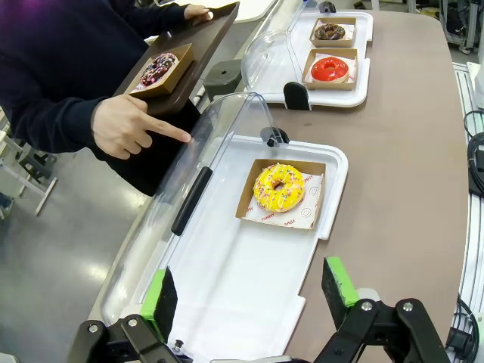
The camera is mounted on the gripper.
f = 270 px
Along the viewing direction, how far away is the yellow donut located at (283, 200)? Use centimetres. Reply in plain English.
Along the camera's viewing axis, the yellow donut located at (283, 200) is 47.0 cm out.
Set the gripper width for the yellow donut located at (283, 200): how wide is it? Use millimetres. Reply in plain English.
The width across the yellow donut located at (283, 200) works out to 92 mm.
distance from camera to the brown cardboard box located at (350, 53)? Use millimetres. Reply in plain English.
The distance from the camera to the brown cardboard box located at (350, 53) is 619 mm.
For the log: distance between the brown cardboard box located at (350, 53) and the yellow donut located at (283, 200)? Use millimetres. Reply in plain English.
The yellow donut located at (283, 200) lies at a distance from the brown cardboard box located at (350, 53) of about 452 mm.
